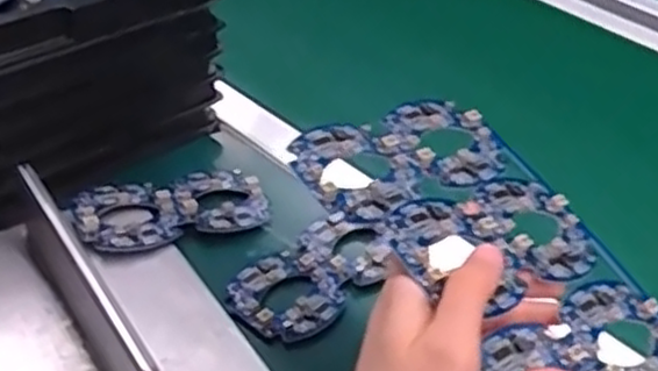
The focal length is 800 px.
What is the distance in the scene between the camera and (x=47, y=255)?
485mm

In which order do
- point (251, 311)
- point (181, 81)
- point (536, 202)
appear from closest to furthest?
point (536, 202), point (251, 311), point (181, 81)

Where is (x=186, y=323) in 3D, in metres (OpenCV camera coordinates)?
(-0.080, 0.078, 0.449)

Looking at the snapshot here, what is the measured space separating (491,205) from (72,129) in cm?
28.0

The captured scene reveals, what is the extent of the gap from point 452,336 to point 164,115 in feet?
1.108

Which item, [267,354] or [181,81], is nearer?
[267,354]

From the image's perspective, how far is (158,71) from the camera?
0.552 meters

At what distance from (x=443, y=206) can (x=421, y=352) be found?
89 millimetres

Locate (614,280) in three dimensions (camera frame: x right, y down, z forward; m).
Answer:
(0.145, 0.048, 0.403)

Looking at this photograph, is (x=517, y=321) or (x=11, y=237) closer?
(x=517, y=321)

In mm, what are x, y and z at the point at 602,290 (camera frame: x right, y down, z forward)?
(136, 52, 396)

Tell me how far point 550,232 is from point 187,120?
0.302m

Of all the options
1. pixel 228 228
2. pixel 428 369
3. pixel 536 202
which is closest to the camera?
pixel 428 369

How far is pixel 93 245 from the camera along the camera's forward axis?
1.583ft

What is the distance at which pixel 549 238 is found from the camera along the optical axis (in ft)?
1.306

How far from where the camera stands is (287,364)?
0.448m

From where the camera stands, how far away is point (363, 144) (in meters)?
0.415

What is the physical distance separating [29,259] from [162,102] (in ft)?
0.495

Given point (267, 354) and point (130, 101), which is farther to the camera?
point (130, 101)

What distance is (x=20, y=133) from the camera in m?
0.491

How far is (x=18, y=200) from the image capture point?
51.0cm

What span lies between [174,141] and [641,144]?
56.4cm

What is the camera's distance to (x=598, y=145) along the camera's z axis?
92.4 cm
